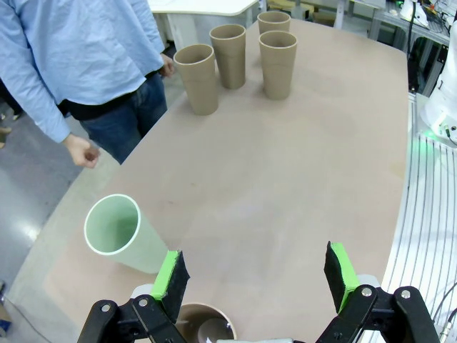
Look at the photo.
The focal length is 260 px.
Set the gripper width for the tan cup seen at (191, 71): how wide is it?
7 cm
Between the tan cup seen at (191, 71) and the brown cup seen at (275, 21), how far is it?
32 cm
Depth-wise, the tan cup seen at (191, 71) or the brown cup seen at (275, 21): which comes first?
the tan cup
